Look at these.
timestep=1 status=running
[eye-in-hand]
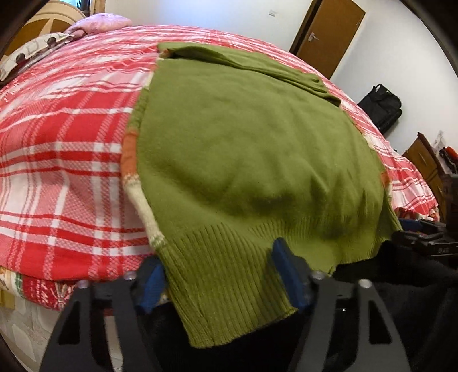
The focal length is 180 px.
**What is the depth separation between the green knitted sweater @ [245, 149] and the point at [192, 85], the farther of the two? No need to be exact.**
2 cm

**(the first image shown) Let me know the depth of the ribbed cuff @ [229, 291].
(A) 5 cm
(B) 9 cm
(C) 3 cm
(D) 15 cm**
B

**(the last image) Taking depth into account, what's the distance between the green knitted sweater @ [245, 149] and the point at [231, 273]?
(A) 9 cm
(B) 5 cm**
A

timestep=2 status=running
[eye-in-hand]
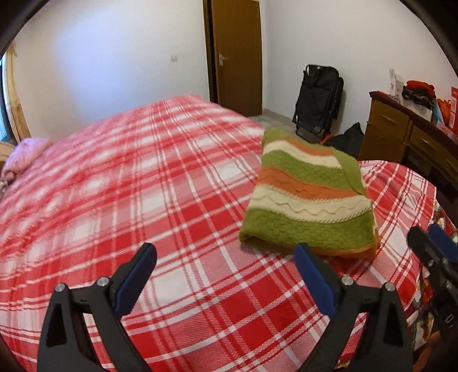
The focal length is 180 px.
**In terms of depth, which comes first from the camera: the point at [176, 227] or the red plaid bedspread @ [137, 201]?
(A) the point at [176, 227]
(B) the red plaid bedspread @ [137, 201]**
A

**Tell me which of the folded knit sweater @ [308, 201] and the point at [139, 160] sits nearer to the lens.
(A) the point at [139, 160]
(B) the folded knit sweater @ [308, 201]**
B

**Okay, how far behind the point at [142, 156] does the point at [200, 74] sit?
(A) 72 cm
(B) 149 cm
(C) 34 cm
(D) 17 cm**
B

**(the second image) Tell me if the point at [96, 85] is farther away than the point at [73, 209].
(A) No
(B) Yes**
B

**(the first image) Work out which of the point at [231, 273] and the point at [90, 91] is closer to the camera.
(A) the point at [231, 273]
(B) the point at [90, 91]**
A

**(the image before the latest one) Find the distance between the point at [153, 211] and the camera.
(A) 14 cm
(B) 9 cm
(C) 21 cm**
B

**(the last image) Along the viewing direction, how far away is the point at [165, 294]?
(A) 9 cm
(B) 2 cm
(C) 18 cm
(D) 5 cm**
C

